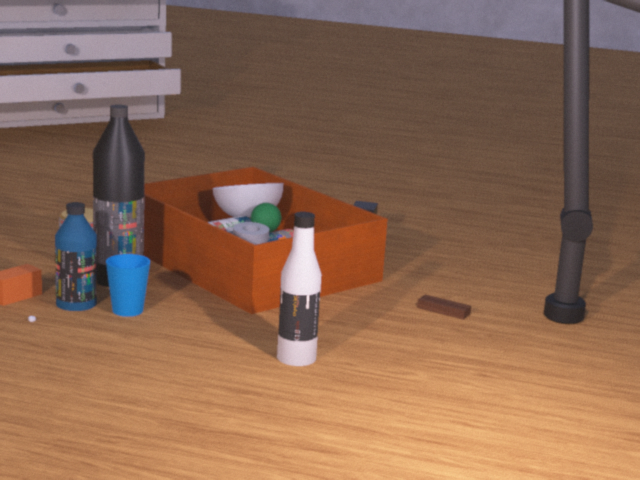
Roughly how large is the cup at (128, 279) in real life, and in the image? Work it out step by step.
True span: about 10.6 cm
Endpoints: (128, 254), (128, 316)
Apparent span = 316 - 254 = 62 px
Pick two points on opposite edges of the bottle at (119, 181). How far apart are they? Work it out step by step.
True span: about 25.6 cm
Endpoints: (119, 105), (119, 254)
Apparent span = 254 - 105 = 149 px
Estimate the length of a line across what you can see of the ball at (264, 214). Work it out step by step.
True span: about 5.3 cm
Endpoints: (254, 208), (279, 223)
Apparent span = sqrt((279 - 254)^2 + (223 - 208)^2) = 29 px
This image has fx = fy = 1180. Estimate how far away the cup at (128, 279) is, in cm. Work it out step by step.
Depth = focal length * true span / apparent span = 1180 * 10.6 / 62 = 201.7 cm
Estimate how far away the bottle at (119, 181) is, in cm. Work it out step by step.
Depth = focal length * true span / apparent span = 1180 * 25.6 / 149 = 202.7 cm
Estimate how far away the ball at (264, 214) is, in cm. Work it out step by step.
Depth = focal length * true span / apparent span = 1180 * 5.3 / 29 = 215.7 cm
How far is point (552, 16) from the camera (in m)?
5.026
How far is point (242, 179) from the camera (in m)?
2.392
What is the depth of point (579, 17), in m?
1.866
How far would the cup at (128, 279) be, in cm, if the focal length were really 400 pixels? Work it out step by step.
Depth = focal length * true span / apparent span = 400 * 10.6 / 62 = 68.4 cm
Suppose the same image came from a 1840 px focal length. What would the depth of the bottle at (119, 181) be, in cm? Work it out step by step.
Depth = focal length * true span / apparent span = 1840 * 25.6 / 149 = 316.1 cm
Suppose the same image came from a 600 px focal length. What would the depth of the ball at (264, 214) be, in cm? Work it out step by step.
Depth = focal length * true span / apparent span = 600 * 5.3 / 29 = 109.7 cm
